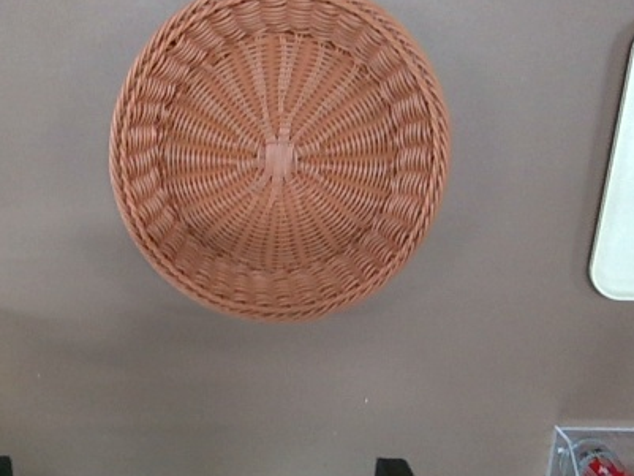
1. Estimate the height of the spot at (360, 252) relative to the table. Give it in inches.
1.0
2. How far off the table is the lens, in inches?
23.2
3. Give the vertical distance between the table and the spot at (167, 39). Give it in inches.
2.1
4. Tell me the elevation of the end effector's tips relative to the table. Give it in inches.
17.6
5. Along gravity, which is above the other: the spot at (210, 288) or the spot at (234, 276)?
spot at (210, 288)
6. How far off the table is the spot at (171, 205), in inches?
0.7
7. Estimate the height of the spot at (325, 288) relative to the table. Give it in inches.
1.6
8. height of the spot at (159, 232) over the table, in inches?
1.6
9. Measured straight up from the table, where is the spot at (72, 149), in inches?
0.0
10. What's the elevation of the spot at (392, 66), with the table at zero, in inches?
1.4
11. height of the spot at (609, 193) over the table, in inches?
0.0
